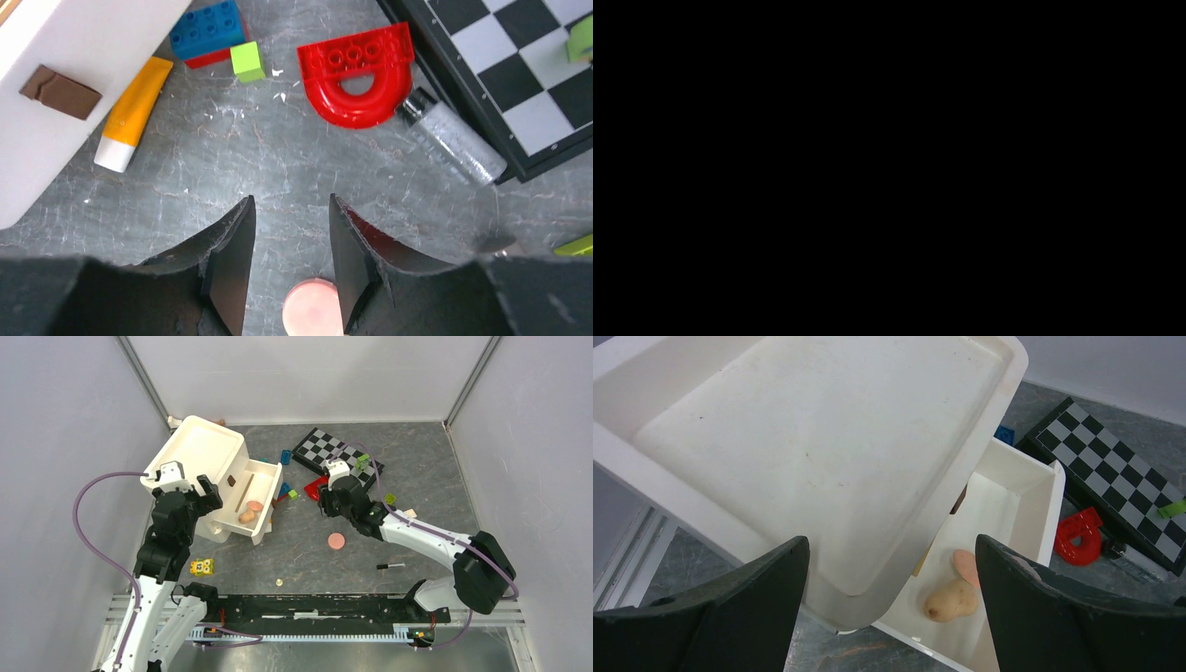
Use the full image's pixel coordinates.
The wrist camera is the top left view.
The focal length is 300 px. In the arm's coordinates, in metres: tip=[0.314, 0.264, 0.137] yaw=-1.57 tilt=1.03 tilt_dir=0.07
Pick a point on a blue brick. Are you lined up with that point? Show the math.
Blue brick: at (209, 28)
Where the gripper would land if lowered vertically: (309, 206)
Offset right in the picture ≈ -0.082 m
Offset up in the picture ≈ 0.151 m
Picture right, in the arm's axes = (cos(yaw), sin(yaw)) = (cos(-1.57), sin(-1.57)) = (0.001, -1.000)
Picture up, in the arm's axes = (-sin(yaw), cos(yaw)) = (1.000, 0.001)
Move = offset right × picture right + offset up × picture up = -0.082 × (0.001, -1.000) + 0.151 × (1.000, 0.001) = (0.151, 0.082) m
Goal = tip + move = (0.314, 0.264) + (0.151, 0.082) = (0.465, 0.346) m
Distance to move = √(0.151² + 0.082²) = 0.172 m
Lined up (within 0.02 m)? 0.172 ≥ 0.02, so no
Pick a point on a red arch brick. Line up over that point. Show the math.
Red arch brick: at (356, 74)
Where the gripper would land if lowered vertically: (309, 206)
Offset right in the picture ≈ 0.043 m
Offset up in the picture ≈ 0.114 m
Picture right, in the arm's axes = (cos(yaw), sin(yaw)) = (cos(-1.57), sin(-1.57)) = (0.001, -1.000)
Picture up, in the arm's axes = (-sin(yaw), cos(yaw)) = (1.000, 0.001)
Move = offset right × picture right + offset up × picture up = 0.043 × (0.001, -1.000) + 0.114 × (1.000, 0.001) = (0.114, -0.043) m
Goal = tip + move = (0.314, 0.264) + (0.114, -0.043) = (0.428, 0.221) m
Distance to move = √(0.114² + (-0.043)²) = 0.122 m
Lined up to begin with (within 0.02 m)? 0.122 ≥ 0.02, so no
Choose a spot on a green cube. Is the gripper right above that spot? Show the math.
Green cube: at (248, 61)
Where the gripper would land if lowered vertically: (309, 206)
Offset right in the picture ≈ -0.052 m
Offset up in the picture ≈ 0.126 m
Picture right, in the arm's axes = (cos(yaw), sin(yaw)) = (cos(-1.57), sin(-1.57)) = (0.001, -1.000)
Picture up, in the arm's axes = (-sin(yaw), cos(yaw)) = (1.000, 0.001)
Move = offset right × picture right + offset up × picture up = -0.052 × (0.001, -1.000) + 0.126 × (1.000, 0.001) = (0.126, 0.052) m
Goal = tip + move = (0.314, 0.264) + (0.126, 0.052) = (0.440, 0.316) m
Distance to move = √(0.126² + 0.052²) = 0.136 m
Lined up (within 0.02 m)? 0.136 ≥ 0.02, so no
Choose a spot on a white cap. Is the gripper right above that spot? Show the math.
White cap: at (115, 154)
Where the gripper would land if lowered vertically: (309, 206)
Offset right in the picture ≈ -0.181 m
Offset up in the picture ≈ 0.048 m
Picture right, in the arm's axes = (cos(yaw), sin(yaw)) = (cos(-1.57), sin(-1.57)) = (0.001, -1.000)
Picture up, in the arm's axes = (-sin(yaw), cos(yaw)) = (1.000, 0.001)
Move = offset right × picture right + offset up × picture up = -0.181 × (0.001, -1.000) + 0.048 × (1.000, 0.001) = (0.048, 0.181) m
Goal = tip + move = (0.314, 0.264) + (0.048, 0.181) = (0.362, 0.445) m
Distance to move = √(0.048² + 0.181²) = 0.187 m
Lined up (within 0.02 m)? 0.187 ≥ 0.02, so no
